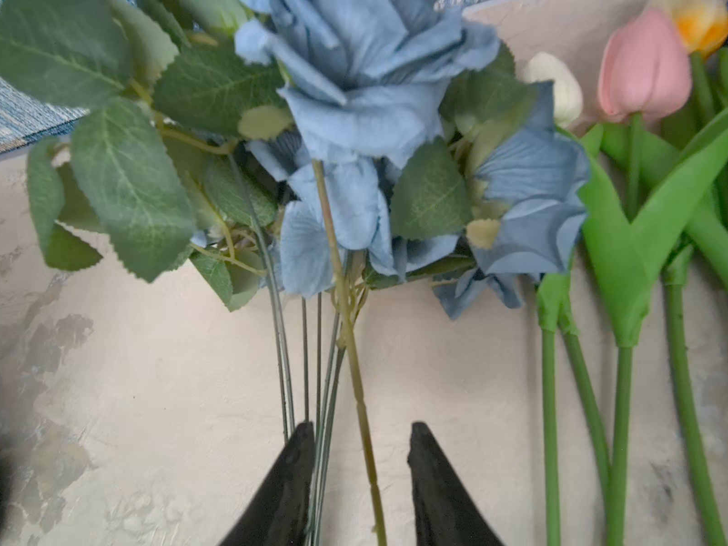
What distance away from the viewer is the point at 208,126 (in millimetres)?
95

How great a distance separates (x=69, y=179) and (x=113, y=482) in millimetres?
184

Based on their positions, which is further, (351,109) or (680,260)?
(680,260)

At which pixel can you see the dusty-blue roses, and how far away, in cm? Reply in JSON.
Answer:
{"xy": [355, 94], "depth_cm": 9.2}

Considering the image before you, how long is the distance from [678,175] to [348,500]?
202mm

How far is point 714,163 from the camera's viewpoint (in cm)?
12.7

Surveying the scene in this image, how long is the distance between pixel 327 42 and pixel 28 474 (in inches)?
11.98

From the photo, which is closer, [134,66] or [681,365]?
[134,66]

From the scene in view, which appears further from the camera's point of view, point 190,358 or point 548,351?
point 190,358

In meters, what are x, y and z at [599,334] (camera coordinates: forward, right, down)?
(0.150, 0.113, 0.028)

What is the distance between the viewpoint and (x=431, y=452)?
0.08 metres

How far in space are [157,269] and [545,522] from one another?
17.8 centimetres

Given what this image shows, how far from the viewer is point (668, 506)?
0.418 ft

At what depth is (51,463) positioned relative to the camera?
0.20 m

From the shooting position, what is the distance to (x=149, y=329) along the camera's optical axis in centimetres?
21.3

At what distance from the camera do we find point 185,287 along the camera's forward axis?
0.709 feet

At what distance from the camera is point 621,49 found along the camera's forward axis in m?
0.15

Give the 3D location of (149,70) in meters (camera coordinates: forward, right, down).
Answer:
(0.094, -0.066, -0.059)
